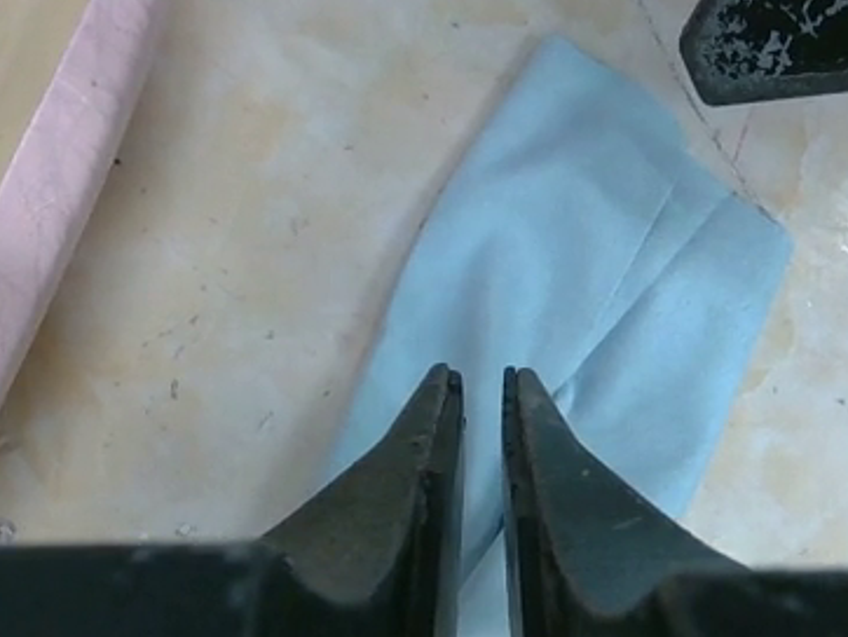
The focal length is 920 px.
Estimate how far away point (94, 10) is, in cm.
13.7
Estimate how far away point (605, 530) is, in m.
0.084
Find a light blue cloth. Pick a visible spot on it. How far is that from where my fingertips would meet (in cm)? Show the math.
Where the fingertips would meet: at (483, 393), depth ≈ 14.9 cm
Light blue cloth: at (584, 256), depth ≈ 18.2 cm
Ahead = object depth - fingertip depth = 18.2 - 14.9 = 3.3 cm
Right of the fingertips ≈ 2.0 cm
Down from the fingertips ≈ -2.3 cm
Distance = √(ahead² + right² + down²) = √(3.3² + 2.0² + (-2.3)²) = 4.5 cm
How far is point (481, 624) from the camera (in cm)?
18.0
